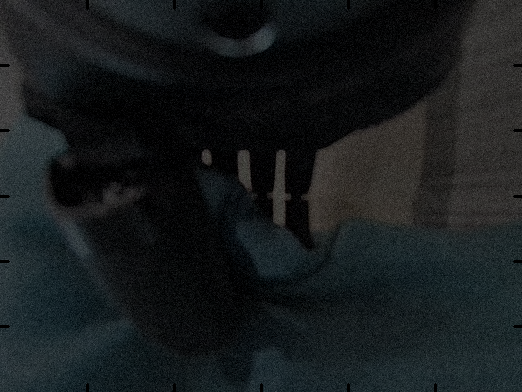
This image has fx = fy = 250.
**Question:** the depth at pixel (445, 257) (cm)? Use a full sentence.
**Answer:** The scene depth at pixel (445, 257) is 11.0 cm.

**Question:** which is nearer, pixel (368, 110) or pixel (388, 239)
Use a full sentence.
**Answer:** Of pixel (368, 110) and pixel (388, 239), the camera is closer to pixel (368, 110).

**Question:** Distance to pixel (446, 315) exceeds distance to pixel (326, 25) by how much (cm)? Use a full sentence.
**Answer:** The depth gap between pixel (326, 25) and the farther pixel (446, 315) is 6.1 cm.

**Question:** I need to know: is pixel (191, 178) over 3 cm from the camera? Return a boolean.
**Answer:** true

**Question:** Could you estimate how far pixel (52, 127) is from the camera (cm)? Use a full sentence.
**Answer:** The range from the camera to pixel (52, 127) is 6.1 cm.

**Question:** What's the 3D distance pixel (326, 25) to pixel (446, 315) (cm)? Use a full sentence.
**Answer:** The distance from pixel (326, 25) to pixel (446, 315) is 12.2 cm.

